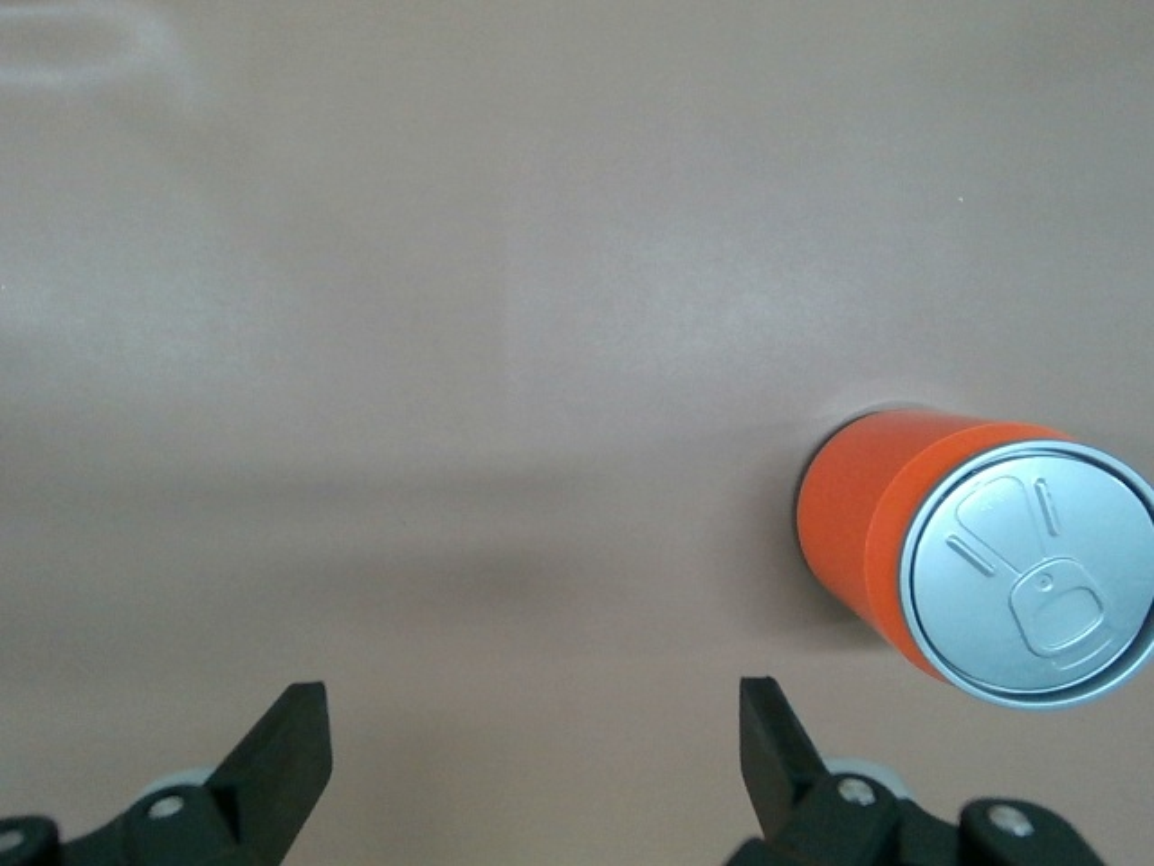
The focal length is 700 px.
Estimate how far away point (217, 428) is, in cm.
63.4
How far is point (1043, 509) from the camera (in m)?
0.413
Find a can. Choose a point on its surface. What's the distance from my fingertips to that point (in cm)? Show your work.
Where the fingertips would meet: pixel (535, 690), depth ≈ 16.4 cm
Can: pixel (987, 542), depth ≈ 41.7 cm
Ahead = object depth - fingertip depth = 41.7 - 16.4 = 25.3 cm
Right of the fingertips ≈ 25.5 cm
Down from the fingertips ≈ 0.4 cm
Distance = sqrt(ahead^2 + right^2 + down^2) = sqrt(25.3^2 + 25.5^2 + 0.4^2) = 35.9 cm
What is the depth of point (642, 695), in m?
0.644
